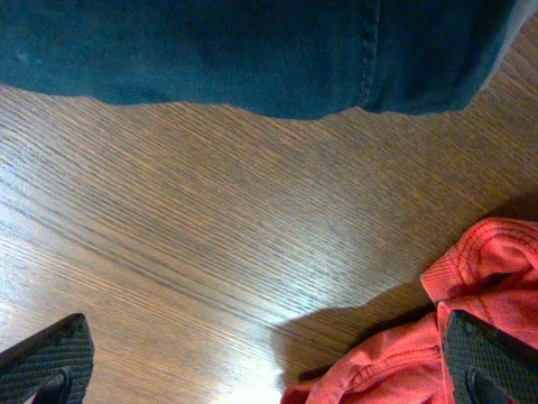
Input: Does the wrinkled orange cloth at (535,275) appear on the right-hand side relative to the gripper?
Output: Yes.
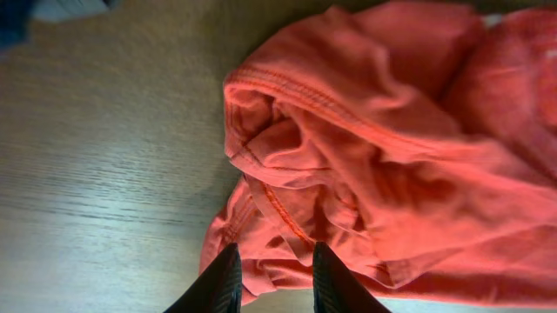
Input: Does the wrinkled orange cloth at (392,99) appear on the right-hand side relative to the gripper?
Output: Yes.
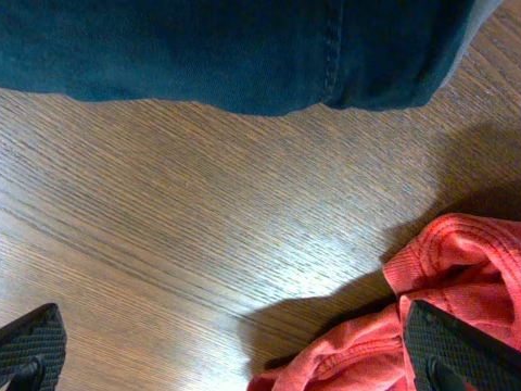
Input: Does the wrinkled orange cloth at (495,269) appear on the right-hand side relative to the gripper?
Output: Yes.
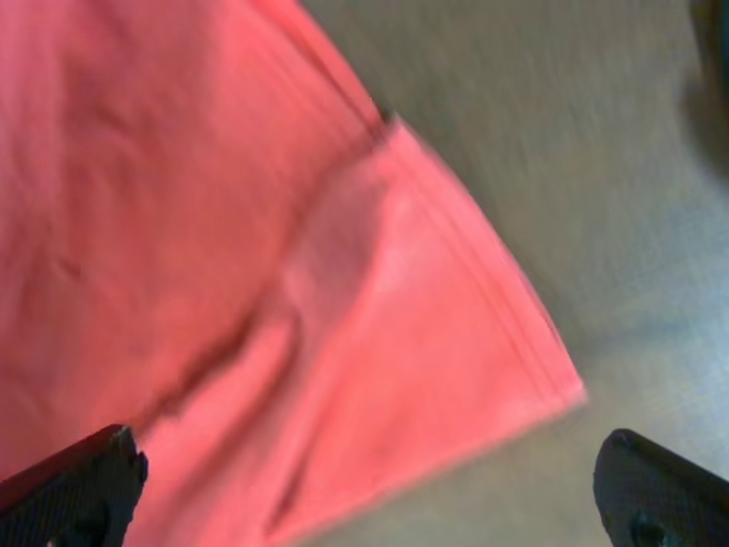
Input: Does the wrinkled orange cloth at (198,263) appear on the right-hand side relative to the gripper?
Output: No.
